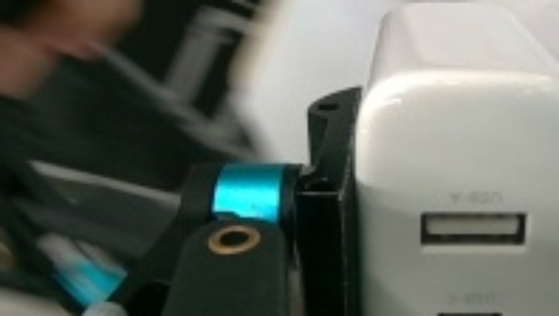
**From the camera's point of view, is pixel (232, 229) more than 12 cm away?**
Nope.

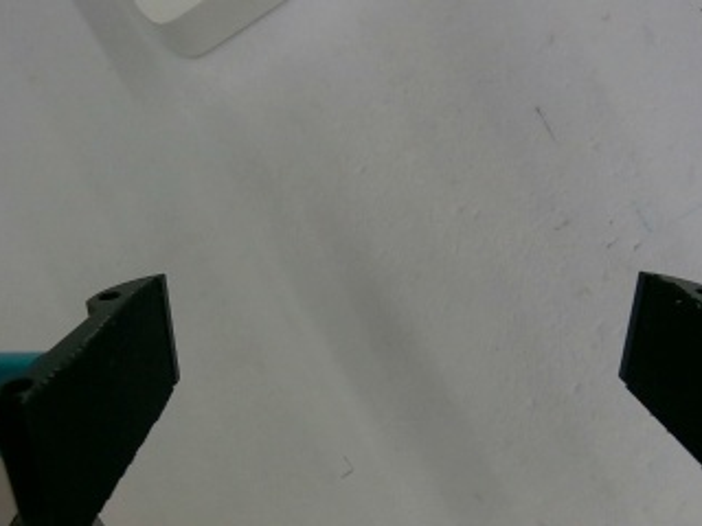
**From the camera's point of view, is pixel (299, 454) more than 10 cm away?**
Yep.

